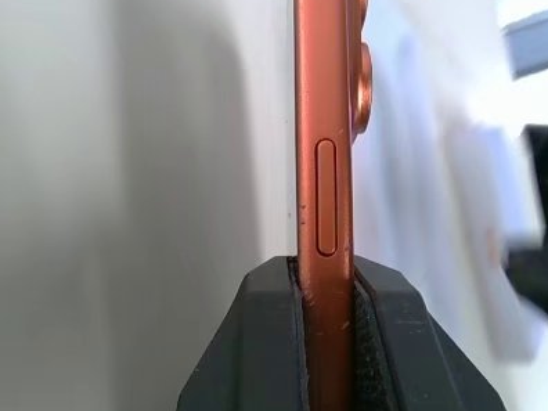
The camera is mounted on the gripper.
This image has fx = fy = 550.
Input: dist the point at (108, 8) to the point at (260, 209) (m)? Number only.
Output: 0.061
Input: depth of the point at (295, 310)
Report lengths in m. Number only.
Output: 0.074
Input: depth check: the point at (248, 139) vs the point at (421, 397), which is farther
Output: point at (248, 139)
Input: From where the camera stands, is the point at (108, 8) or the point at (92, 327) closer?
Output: point at (92, 327)
